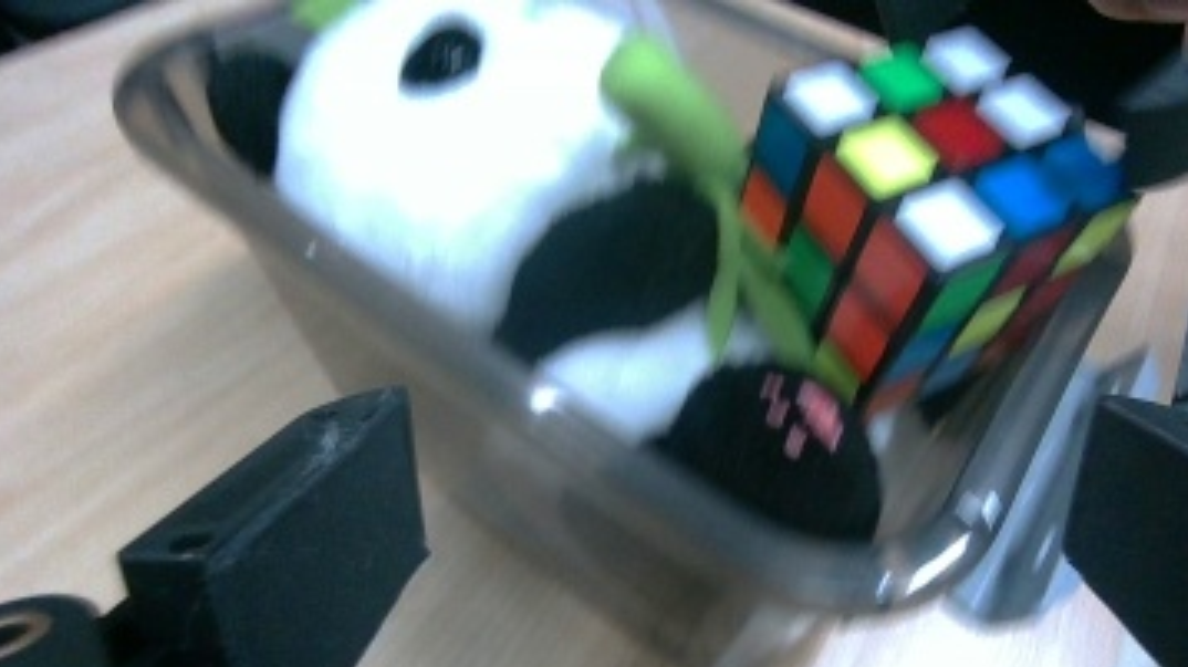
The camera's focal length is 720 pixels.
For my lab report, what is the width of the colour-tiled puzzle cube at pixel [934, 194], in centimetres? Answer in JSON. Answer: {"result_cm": 7.1}
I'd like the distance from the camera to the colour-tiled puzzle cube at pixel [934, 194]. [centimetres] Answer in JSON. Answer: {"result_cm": 14.4}
